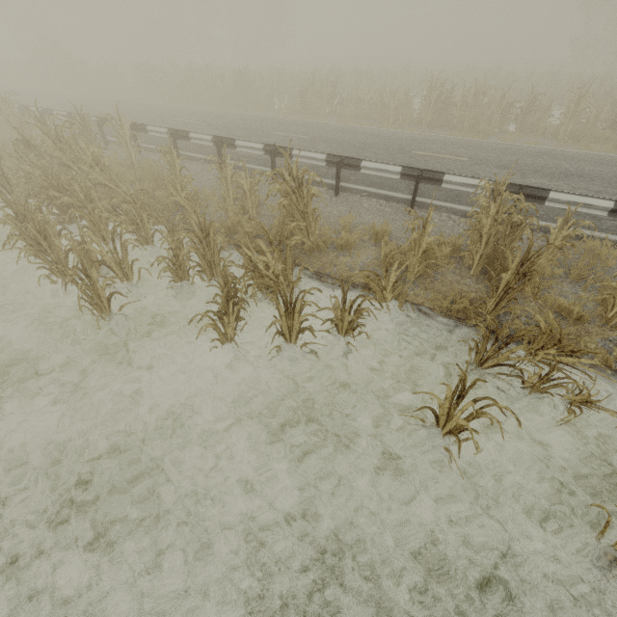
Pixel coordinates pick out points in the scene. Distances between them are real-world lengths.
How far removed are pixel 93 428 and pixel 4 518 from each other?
1119 mm

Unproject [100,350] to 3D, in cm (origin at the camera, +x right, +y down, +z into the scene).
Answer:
(-351, 71, 521)

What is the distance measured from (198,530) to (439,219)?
7239 millimetres

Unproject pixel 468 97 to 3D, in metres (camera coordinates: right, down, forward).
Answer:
(7.10, -9.37, 13.72)

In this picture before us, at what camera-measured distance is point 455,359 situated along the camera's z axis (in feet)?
15.8

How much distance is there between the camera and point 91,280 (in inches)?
182

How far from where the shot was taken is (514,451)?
3.92 metres

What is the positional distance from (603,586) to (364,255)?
5075mm

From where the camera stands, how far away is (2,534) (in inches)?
129

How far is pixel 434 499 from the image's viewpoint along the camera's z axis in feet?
11.5

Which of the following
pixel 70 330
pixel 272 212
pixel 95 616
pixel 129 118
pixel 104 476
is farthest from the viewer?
pixel 129 118

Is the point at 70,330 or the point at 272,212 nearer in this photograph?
the point at 70,330

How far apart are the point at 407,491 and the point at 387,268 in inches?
105

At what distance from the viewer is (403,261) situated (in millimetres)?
5664

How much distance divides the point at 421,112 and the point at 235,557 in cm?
1817

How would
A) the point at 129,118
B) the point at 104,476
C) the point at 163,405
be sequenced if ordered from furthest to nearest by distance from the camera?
the point at 129,118 → the point at 163,405 → the point at 104,476

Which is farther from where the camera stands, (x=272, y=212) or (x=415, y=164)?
(x=415, y=164)

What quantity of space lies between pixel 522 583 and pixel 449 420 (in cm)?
156

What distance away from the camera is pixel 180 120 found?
1447cm

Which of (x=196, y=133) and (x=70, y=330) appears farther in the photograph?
(x=196, y=133)

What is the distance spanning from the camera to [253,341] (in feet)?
17.6

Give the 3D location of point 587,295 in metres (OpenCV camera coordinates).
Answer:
(4.45, -0.21, 4.92)
